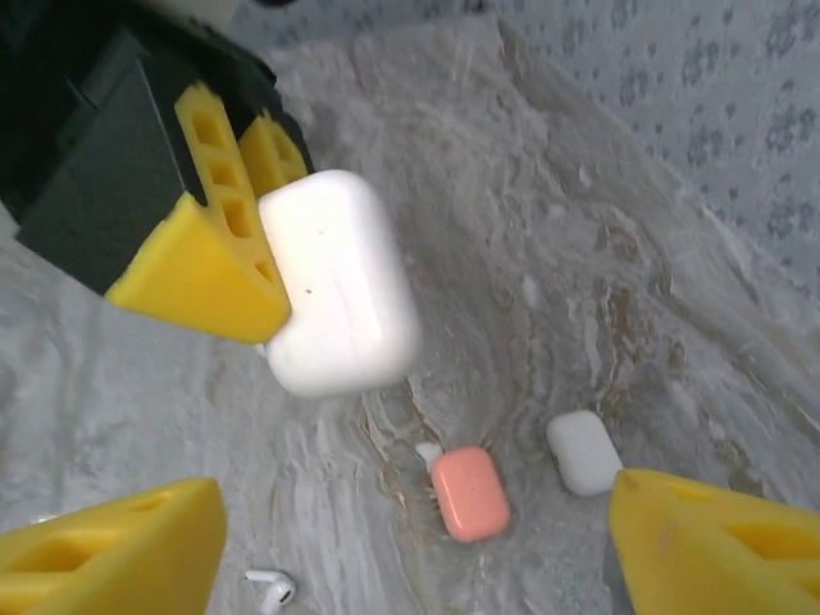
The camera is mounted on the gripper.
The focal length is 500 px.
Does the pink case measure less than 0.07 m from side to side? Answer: Yes.
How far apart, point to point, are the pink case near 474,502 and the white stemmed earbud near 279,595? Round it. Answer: 0.13 m.
